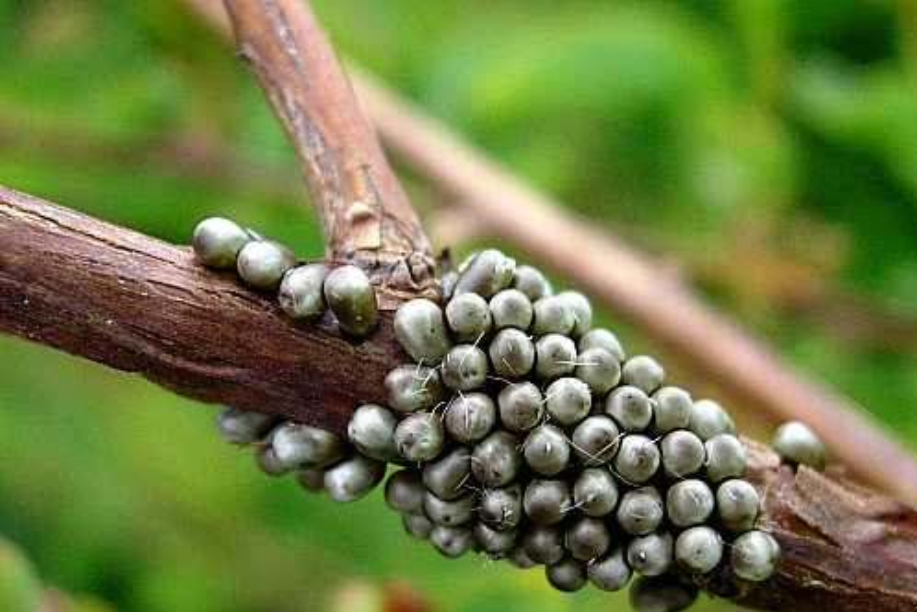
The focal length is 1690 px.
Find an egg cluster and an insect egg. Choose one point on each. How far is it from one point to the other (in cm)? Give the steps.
Egg cluster: pixel (538, 443), depth ~ 3.6 cm
Insect egg: pixel (660, 596), depth ~ 3.8 cm
Difference across the image ~ 0.4 cm
Depth difference = 3.8 - 3.6 = 0.2 cm
Distance = sqrt(difference across the image**2 + depth difference**2) = sqrt(0.4**2 + 0.2**2) = 0.4 cm
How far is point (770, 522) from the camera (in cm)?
3.7
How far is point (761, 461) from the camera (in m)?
0.04
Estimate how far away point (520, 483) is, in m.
0.04
